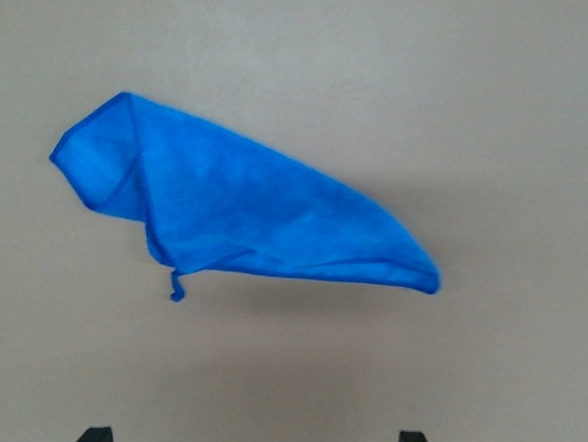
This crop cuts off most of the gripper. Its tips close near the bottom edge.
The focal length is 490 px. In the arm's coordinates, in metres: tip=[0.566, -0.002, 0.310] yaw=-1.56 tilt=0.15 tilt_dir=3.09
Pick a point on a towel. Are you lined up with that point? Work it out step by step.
Towel: pixel (234, 213)
Where the gripper would land: (280, 245)
Offset right in the image ≈ -0.042 m
Offset up in the image ≈ 0.029 m
Image right, in the arm's axes = (cos(yaw), sin(yaw)) = (cos(-1.56), sin(-1.56)) = (0.011, -1.000)
Image up, in the arm's axes = (-sin(yaw), cos(yaw)) = (1.000, 0.011)
Move = offset right × image right + offset up × image up = -0.042 × (0.011, -1.000) + 0.029 × (1.000, 0.011) = (0.029, 0.042) m
Goal = tip + move = (0.566, -0.002) + (0.029, 0.042) = (0.595, 0.040) m
Length of the move = √(0.029² + 0.042²) = 0.051 m
Lined up (within 0.02 m)? 0.051 ≥ 0.02, so no
